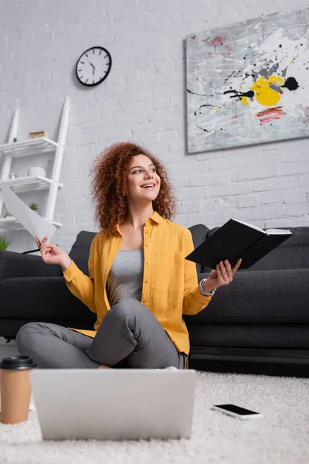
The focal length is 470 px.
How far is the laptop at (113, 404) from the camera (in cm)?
83.2
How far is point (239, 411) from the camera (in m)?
1.178
